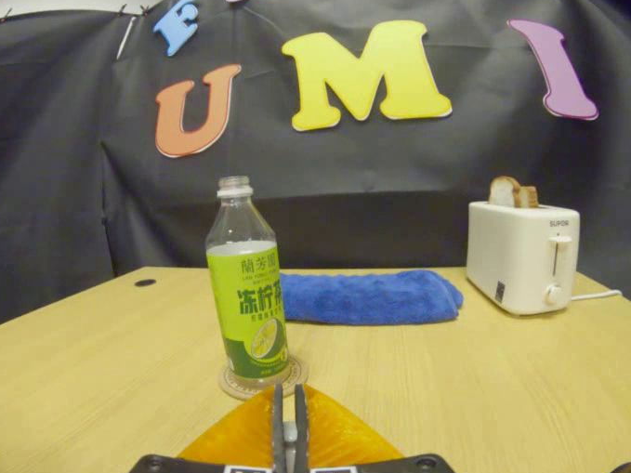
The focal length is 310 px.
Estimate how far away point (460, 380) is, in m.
0.255
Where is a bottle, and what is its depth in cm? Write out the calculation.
Position in the image: (241, 238)
Edge pixels: (213, 288), (279, 279)
Apparent size = sqrt((279 - 213)**2 + (288 - 279)**2) = 67 px
Actual size ~ 5.9 cm
Depth = focal length * actual size / apparent size = 310 * 5.9 / 67 = 27.3 cm
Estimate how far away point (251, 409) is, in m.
0.120
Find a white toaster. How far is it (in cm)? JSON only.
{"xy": [522, 238], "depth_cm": 32.3}
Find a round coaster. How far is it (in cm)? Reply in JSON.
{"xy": [299, 373], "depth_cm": 30.7}
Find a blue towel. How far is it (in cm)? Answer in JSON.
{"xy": [411, 296], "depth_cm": 46.4}
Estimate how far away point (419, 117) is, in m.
0.528
